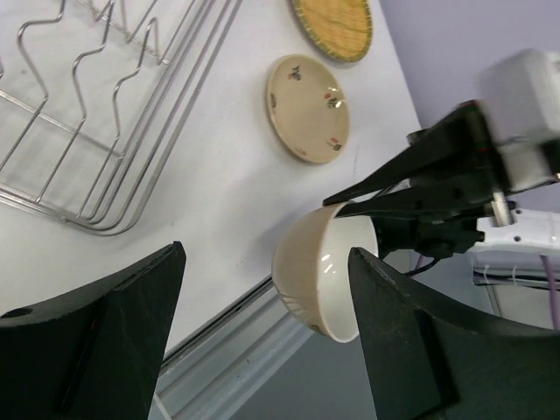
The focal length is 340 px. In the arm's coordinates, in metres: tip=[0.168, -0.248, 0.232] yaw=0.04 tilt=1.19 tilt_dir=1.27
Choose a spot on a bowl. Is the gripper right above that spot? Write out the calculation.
Bowl: pixel (319, 271)
Going straight down, the gripper lands at: (123, 262)
Offset right in the image: about 0.088 m
Offset up in the image: about -0.007 m
Image right, in the arm's axes = (cos(yaw), sin(yaw)) = (cos(0.04), sin(0.04)) = (0.999, 0.040)
Image up, in the arm's axes = (-sin(yaw), cos(yaw)) = (-0.040, 0.999)
Move = offset right * image right + offset up * image up = 0.088 * (0.999, 0.040) + (-0.007) * (-0.040, 0.999) = (0.088, -0.003) m
Target = tip + move = (0.168, -0.248) + (0.088, -0.003) = (0.256, -0.251) m
Distance to move = sqrt(0.088^2 + (-0.003)^2) = 0.088 m
Lined up (within 0.02 m)? 0.088 >= 0.02, so no
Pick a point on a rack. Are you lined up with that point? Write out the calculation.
Rack: pixel (96, 114)
Going straight down, the gripper lands at: (123, 262)
Offset right in the image: about -0.038 m
Offset up in the image: about 0.136 m
Image right, in the arm's axes = (cos(yaw), sin(yaw)) = (cos(0.04), sin(0.04)) = (0.999, 0.040)
Image up, in the arm's axes = (-sin(yaw), cos(yaw)) = (-0.040, 0.999)
Move = offset right * image right + offset up * image up = -0.038 * (0.999, 0.040) + 0.136 * (-0.040, 0.999) = (-0.043, 0.134) m
Target = tip + move = (0.168, -0.248) + (-0.043, 0.134) = (0.125, -0.114) m
Distance to move = sqrt((-0.043)^2 + 0.134^2) = 0.141 m
Lined up (within 0.02 m)? 0.141 >= 0.02, so no
